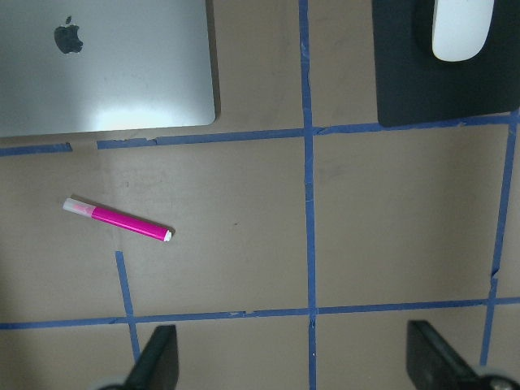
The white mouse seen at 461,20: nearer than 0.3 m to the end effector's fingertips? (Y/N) N.
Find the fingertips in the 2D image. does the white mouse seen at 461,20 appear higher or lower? Higher.
